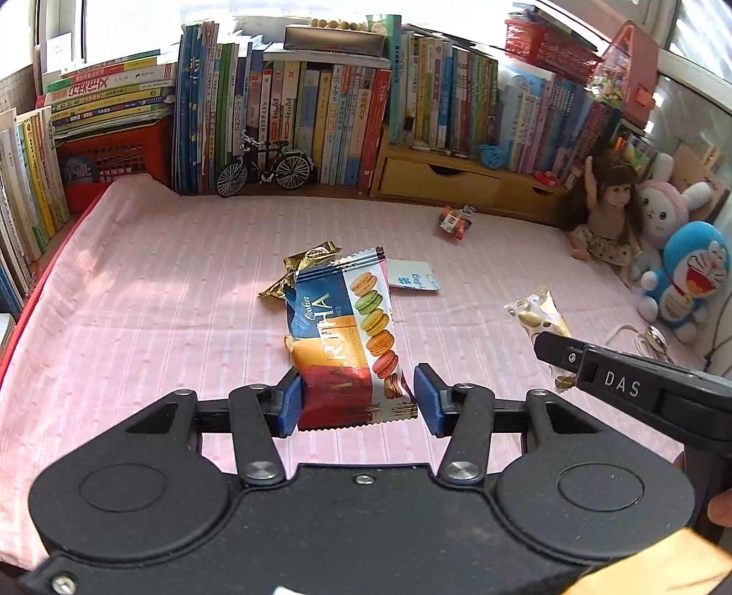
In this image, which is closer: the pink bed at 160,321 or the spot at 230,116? The pink bed at 160,321.
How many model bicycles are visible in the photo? There is one model bicycle.
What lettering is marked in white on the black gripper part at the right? The letters "DAS".
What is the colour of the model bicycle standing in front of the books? The model bicycle is black.
